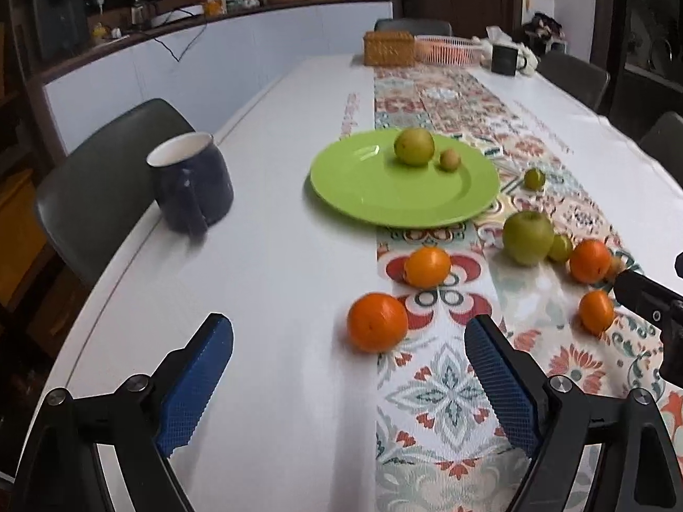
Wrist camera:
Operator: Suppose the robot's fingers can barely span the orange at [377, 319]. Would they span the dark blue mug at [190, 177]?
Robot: No.
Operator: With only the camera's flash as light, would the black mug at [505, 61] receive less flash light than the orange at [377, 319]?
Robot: Yes.
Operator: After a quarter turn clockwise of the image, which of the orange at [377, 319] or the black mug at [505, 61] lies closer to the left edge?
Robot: The orange.
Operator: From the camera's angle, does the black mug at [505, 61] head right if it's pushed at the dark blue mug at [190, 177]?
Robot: No.
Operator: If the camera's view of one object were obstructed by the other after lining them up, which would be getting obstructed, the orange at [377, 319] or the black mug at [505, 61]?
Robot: The black mug.
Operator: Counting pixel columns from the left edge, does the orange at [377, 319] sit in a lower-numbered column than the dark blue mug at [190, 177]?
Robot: No.
